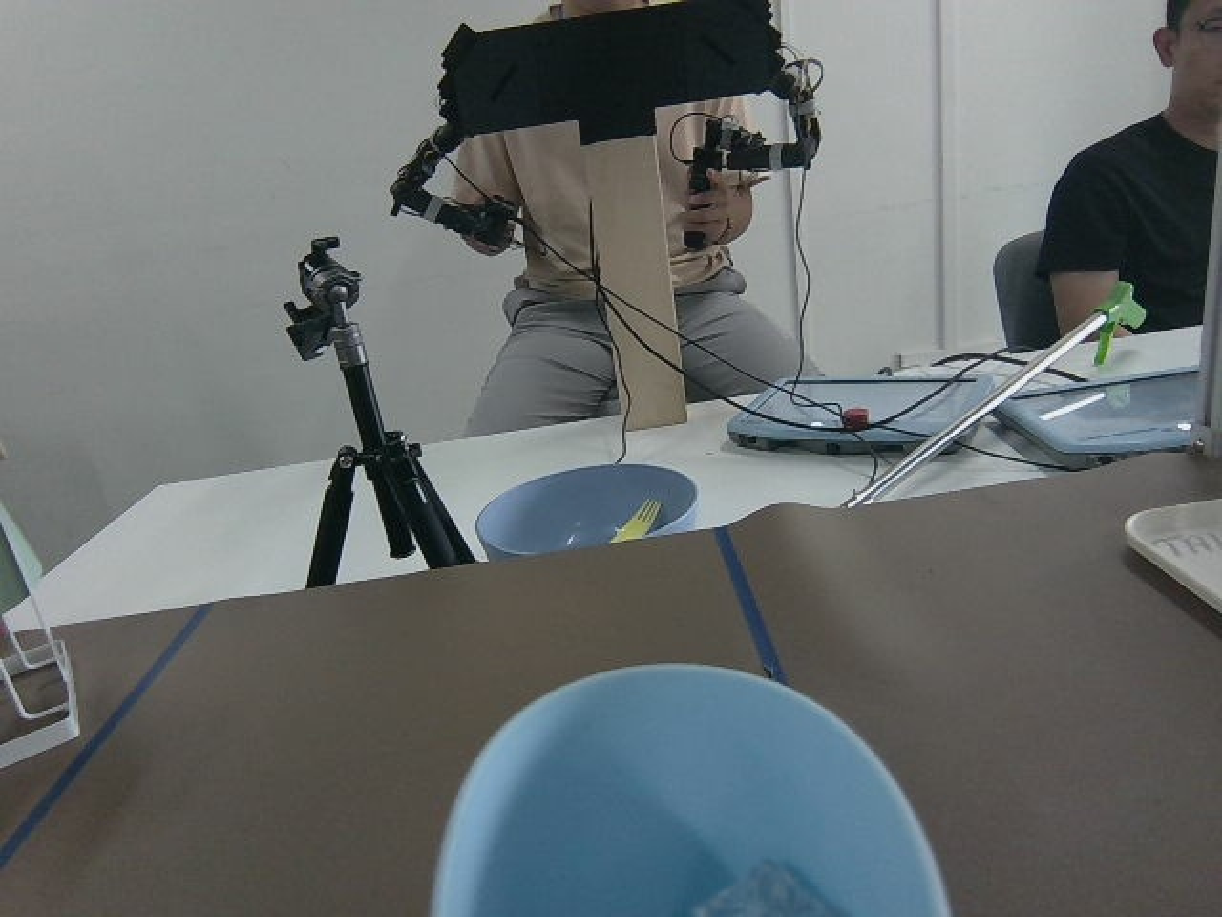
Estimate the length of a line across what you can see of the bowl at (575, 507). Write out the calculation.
Real span ≈ 19.4 cm
Edges: (477, 524), (695, 489)
Span in the image = √((695 - 477)² + (524 - 489)²) = 221 px
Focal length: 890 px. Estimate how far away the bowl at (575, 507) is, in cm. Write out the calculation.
Depth = focal length × real span / span in the image = 890 × 19.4 / 221 = 78.1 cm
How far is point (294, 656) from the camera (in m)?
0.588
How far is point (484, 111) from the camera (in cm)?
112.7
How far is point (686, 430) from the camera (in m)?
1.216
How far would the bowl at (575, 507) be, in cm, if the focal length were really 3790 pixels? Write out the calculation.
Depth = focal length × real span / span in the image = 3790 × 19.4 / 221 = 332.7 cm
